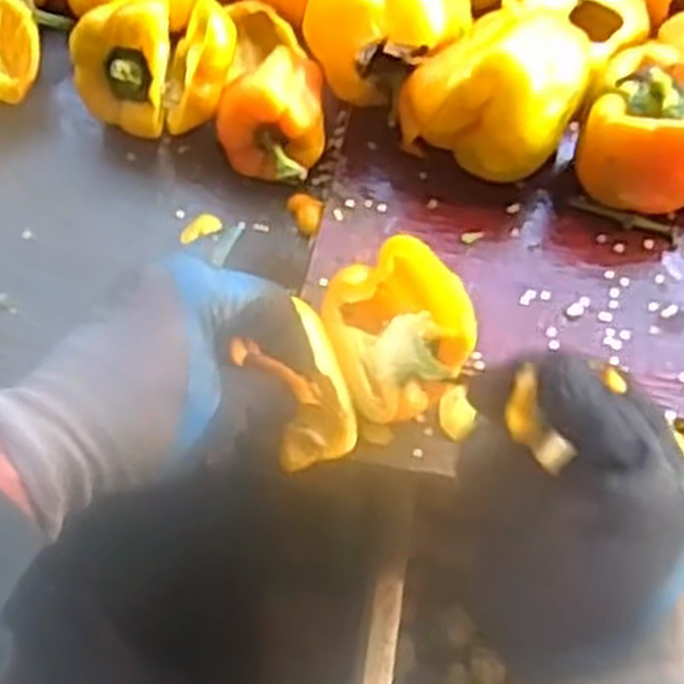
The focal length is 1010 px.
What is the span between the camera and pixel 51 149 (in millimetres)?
573

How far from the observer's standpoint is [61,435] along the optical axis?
1.195ft

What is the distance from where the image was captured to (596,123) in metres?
0.52

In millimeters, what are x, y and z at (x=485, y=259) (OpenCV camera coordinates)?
(75, -43, 542)

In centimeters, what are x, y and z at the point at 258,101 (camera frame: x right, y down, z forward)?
(-4.4, -12.4, 52.6)

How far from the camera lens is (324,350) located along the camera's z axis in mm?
497

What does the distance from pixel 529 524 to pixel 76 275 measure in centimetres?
27.1

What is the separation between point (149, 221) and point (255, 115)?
83 mm

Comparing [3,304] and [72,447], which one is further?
[3,304]

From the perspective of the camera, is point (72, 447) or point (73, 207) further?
point (73, 207)

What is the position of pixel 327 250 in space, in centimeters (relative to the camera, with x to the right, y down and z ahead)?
(-0.8, -4.9, 54.3)

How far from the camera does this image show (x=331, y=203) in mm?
559

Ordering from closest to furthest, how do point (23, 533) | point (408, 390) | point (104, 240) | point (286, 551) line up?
point (23, 533), point (408, 390), point (104, 240), point (286, 551)

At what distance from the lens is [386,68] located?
1.790 ft

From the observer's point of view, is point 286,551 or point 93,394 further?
point 286,551

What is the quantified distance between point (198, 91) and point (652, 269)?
10.25 inches

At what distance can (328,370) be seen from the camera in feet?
1.62

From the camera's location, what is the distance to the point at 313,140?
54.8 cm

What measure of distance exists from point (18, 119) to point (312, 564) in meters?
0.40

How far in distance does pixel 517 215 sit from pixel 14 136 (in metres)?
0.29

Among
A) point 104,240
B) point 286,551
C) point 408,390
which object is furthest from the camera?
point 286,551

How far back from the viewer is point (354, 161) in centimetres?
57.0

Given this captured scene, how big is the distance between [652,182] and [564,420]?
20.8cm
